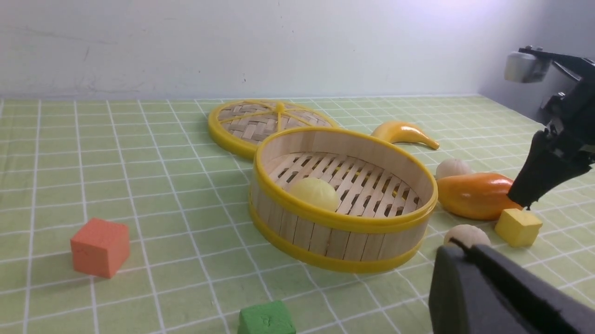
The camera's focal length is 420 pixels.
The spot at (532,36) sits 114 cm from the camera.
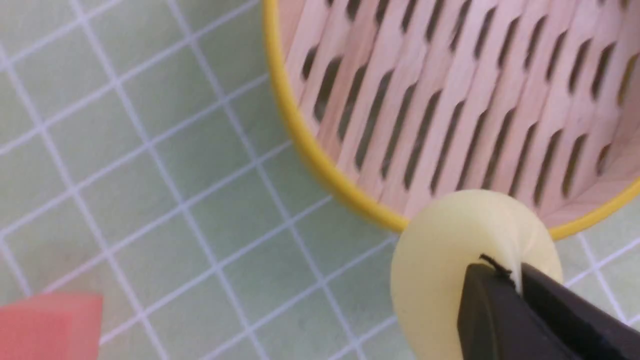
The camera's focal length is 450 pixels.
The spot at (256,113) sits 26 cm from the camera.
